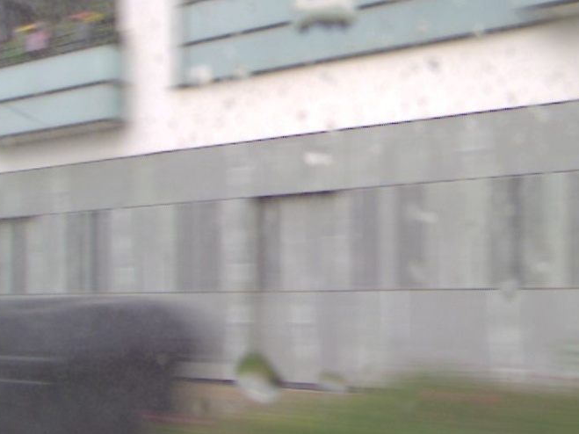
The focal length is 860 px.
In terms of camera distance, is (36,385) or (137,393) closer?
(36,385)

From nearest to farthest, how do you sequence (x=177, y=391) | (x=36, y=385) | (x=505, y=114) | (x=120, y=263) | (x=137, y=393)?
(x=36, y=385) → (x=137, y=393) → (x=177, y=391) → (x=505, y=114) → (x=120, y=263)

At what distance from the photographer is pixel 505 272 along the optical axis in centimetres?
987

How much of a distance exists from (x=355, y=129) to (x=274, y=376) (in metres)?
3.40

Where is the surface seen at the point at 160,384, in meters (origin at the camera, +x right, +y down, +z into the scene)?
(-0.65, 0.82, 4.39)

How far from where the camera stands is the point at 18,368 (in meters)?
3.84

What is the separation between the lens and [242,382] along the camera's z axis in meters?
11.9

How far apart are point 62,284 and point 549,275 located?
8059 millimetres

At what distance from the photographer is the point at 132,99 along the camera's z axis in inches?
527

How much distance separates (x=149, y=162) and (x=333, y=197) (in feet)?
10.6

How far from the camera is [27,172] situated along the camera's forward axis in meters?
14.8

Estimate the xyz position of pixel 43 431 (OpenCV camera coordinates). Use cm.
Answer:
(-109, 92, 384)

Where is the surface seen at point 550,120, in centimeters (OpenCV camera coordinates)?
(294, -104, 965)

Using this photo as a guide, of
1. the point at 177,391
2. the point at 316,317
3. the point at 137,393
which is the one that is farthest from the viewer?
the point at 316,317

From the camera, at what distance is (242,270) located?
473 inches

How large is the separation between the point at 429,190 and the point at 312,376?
2893 millimetres

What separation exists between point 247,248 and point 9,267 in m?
5.29

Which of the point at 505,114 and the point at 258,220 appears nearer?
the point at 505,114

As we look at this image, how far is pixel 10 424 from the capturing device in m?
3.89

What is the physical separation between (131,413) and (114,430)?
140 millimetres

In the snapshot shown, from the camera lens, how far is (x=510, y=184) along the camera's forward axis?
9842mm

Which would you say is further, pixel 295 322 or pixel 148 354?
pixel 295 322

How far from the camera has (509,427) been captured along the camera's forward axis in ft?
13.2
